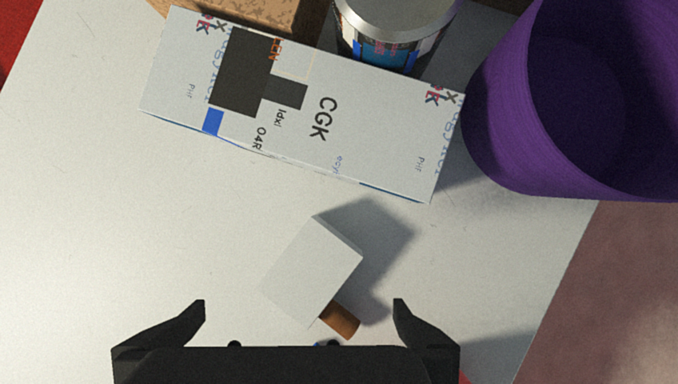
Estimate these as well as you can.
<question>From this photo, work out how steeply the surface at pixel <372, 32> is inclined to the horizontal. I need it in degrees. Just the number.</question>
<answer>46</answer>
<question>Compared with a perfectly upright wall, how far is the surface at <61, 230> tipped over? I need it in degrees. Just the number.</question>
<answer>90</answer>
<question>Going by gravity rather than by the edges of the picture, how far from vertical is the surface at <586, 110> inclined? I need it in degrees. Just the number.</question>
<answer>90</answer>
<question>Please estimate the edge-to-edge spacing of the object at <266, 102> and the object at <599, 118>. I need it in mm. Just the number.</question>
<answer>18</answer>
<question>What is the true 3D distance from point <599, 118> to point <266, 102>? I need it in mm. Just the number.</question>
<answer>262</answer>
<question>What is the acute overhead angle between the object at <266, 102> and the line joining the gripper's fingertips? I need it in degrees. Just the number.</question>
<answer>18</answer>
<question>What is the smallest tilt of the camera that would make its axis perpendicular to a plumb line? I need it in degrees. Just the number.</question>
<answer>87</answer>
